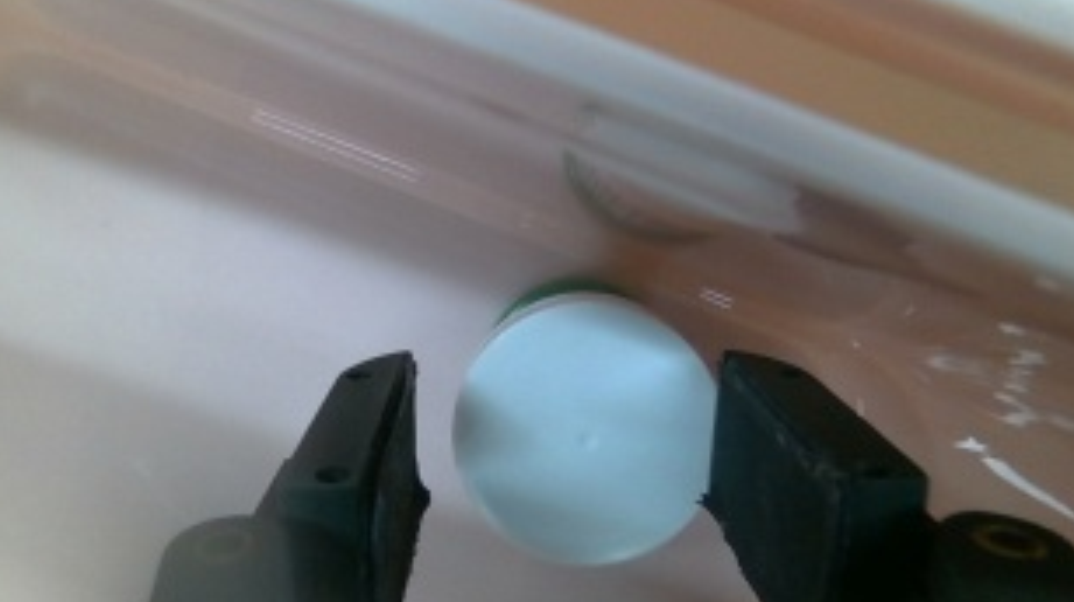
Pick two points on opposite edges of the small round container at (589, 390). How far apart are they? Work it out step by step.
Actual size ≈ 3.0 cm
Opposite edges: (456, 416), (707, 438)
Size in pixels = √((707 - 456)² + (438 - 416)²) = 252 px
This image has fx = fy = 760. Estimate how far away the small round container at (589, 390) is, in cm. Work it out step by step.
Depth = focal length · actual size / size in pixels = 760 · 3.0 / 252 = 9.0 cm
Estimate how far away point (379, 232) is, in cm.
16.7
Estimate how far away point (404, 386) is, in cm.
9.8
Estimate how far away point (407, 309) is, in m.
0.169
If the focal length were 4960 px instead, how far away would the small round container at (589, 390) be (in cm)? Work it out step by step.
Depth = focal length · actual size / size in pixels = 4960 · 3.0 / 252 = 59.0 cm
